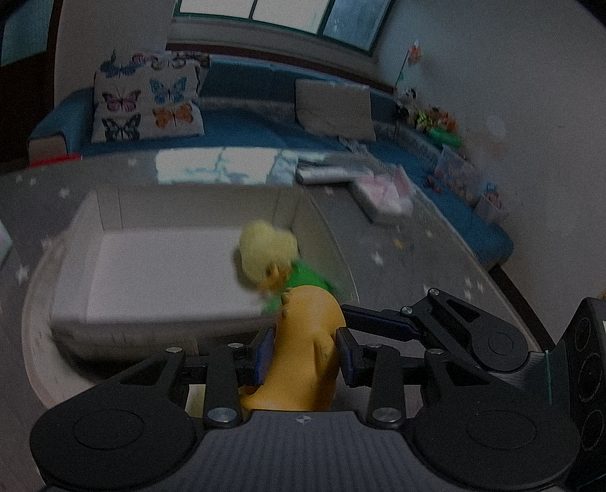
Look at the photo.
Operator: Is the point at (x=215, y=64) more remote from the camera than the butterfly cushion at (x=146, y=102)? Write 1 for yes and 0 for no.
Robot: 1
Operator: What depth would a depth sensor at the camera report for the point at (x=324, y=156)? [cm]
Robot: around 64.0 centimeters
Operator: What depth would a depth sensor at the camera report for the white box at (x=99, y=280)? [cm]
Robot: around 25.6 centimeters
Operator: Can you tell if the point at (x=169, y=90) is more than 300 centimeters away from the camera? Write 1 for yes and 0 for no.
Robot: 0
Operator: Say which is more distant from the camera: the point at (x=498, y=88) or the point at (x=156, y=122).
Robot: the point at (x=498, y=88)
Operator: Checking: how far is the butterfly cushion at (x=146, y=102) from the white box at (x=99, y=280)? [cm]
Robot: around 132.4 centimeters
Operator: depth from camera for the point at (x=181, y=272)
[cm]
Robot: around 30.1 centimeters
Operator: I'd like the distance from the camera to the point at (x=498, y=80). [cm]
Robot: around 137.8 centimeters
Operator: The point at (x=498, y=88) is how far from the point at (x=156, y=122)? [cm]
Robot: around 227.6 centimeters
